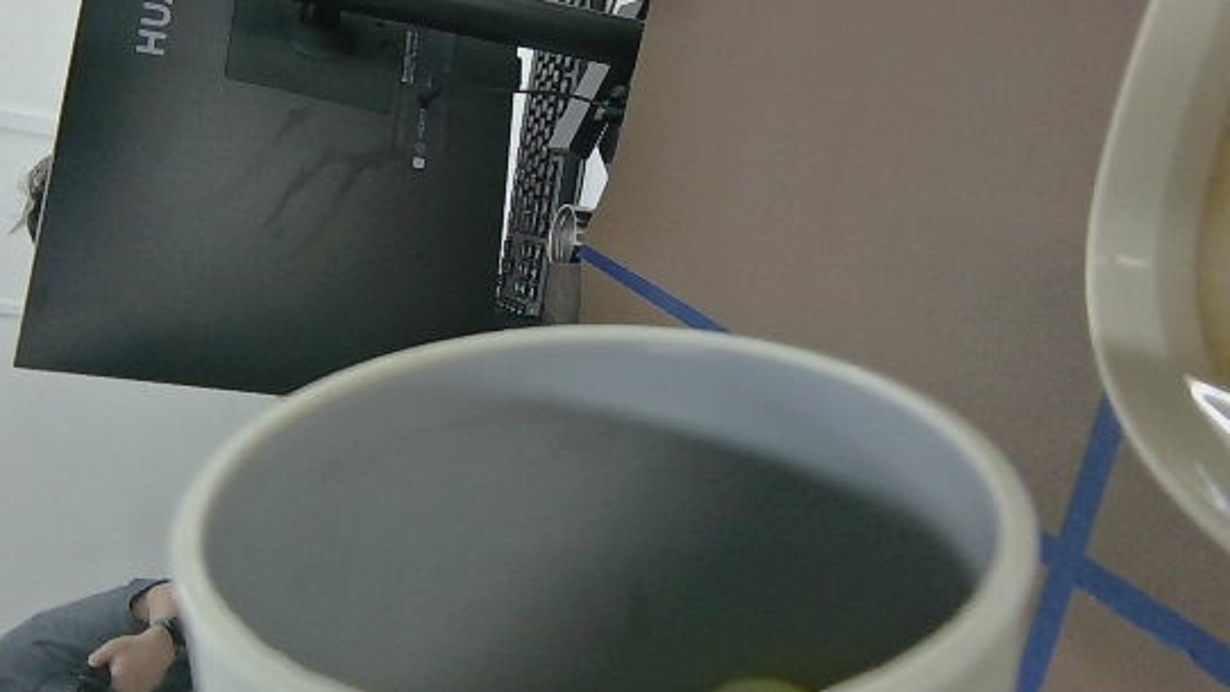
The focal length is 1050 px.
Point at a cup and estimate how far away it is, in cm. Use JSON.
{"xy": [545, 552], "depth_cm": 14.5}
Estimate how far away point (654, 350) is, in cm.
14.2
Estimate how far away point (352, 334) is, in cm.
73.6
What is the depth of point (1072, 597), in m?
0.32
